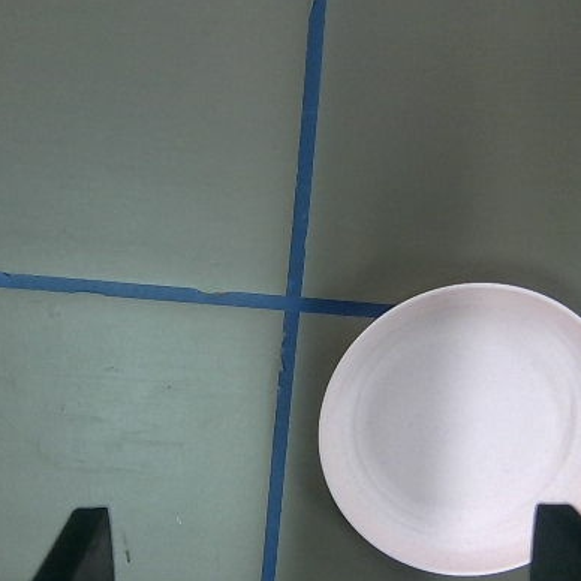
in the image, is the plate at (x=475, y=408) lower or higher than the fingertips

Higher

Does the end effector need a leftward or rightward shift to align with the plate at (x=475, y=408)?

right

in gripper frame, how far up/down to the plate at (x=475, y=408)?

Down 6.2 cm

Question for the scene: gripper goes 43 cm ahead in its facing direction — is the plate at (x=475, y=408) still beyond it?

No

